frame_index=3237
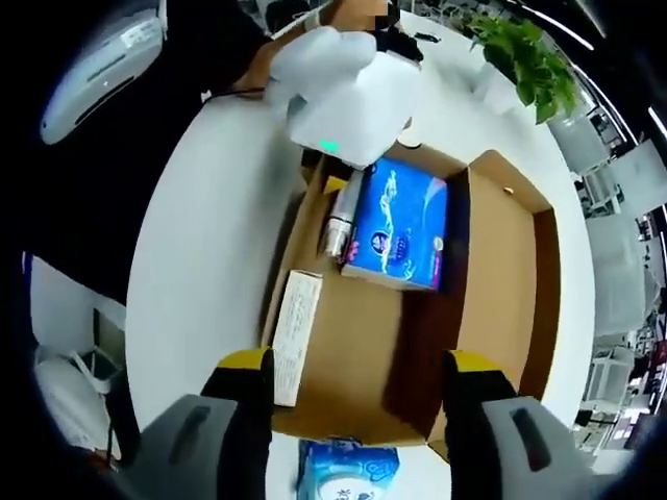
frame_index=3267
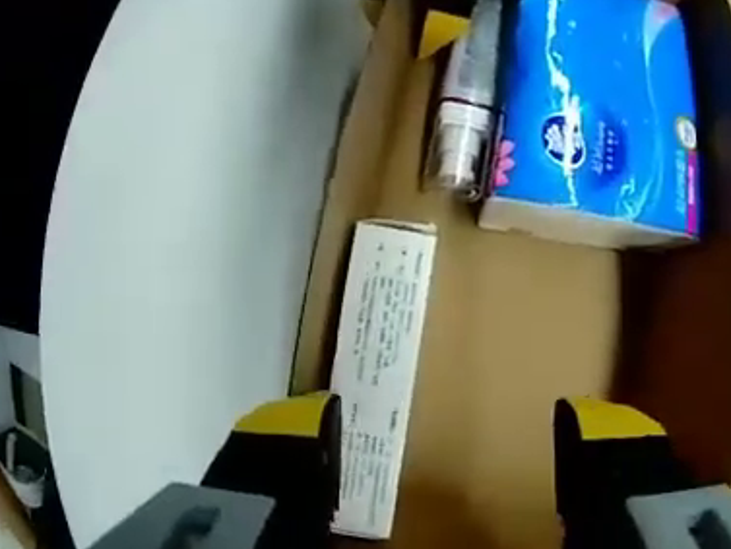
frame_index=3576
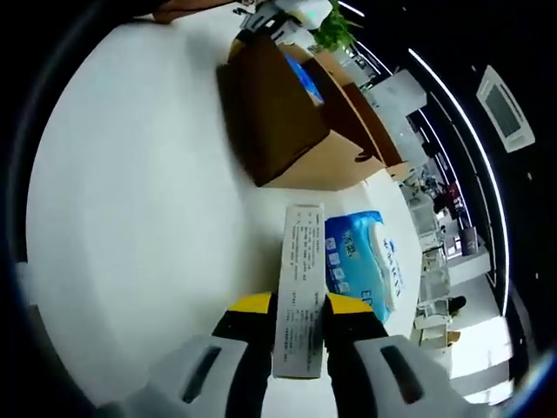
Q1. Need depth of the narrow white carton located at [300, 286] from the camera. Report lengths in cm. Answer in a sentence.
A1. From the viewpoint of this photo, the narrow white carton located at [300, 286] is 10.1 centimetres away.

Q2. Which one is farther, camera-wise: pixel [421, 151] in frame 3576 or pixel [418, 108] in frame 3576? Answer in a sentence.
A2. Comparing pixel [418, 108] in frame 3576 and pixel [421, 151] in frame 3576, the more distant object is pixel [418, 108] in frame 3576.

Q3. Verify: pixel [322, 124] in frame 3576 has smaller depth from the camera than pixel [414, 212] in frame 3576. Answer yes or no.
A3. Yes

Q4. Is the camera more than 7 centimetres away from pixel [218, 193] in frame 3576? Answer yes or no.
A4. Yes

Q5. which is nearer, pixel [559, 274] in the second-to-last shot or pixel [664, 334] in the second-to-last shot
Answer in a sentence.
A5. Looking at pixel [559, 274] in the second-to-last shot and pixel [664, 334] in the second-to-last shot, what sits nearer the lens is pixel [664, 334] in the second-to-last shot.

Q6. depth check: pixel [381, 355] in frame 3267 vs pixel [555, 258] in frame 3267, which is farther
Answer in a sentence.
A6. Between pixel [381, 355] in frame 3267 and pixel [555, 258] in frame 3267, the object deeper in the scene is pixel [555, 258] in frame 3267.

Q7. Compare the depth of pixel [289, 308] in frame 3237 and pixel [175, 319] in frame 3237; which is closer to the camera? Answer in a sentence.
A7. Between pixel [289, 308] in frame 3237 and pixel [175, 319] in frame 3237, the one that comes first in depth is pixel [289, 308] in frame 3237.

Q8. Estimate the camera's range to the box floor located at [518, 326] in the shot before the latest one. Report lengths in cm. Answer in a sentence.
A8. Relative to the camera, the box floor located at [518, 326] in the shot before the latest one sits at a depth of 19.2 centimetres.

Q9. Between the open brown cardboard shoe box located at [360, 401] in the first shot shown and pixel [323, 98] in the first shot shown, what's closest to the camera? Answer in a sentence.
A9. Looking at the open brown cardboard shoe box located at [360, 401] in the first shot shown and pixel [323, 98] in the first shot shown, the camera sits closer to pixel [323, 98] in the first shot shown.

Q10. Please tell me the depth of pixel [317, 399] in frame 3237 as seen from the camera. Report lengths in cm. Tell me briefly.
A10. Pixel [317, 399] in frame 3237 is at a depth of 20.9 centimetres.

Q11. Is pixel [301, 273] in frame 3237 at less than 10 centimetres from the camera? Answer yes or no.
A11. No

